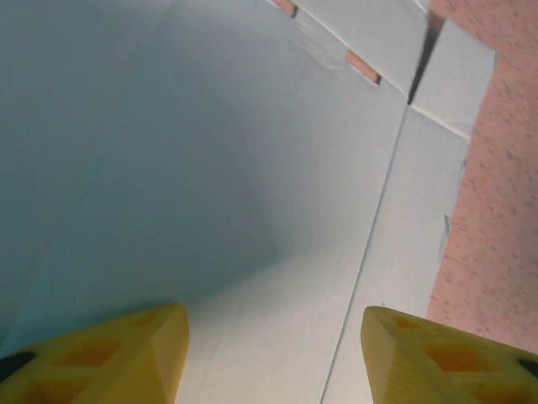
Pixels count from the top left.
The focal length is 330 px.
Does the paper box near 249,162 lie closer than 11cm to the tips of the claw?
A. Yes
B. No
A
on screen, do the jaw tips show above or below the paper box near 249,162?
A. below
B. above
A
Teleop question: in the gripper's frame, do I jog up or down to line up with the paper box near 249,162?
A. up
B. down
A
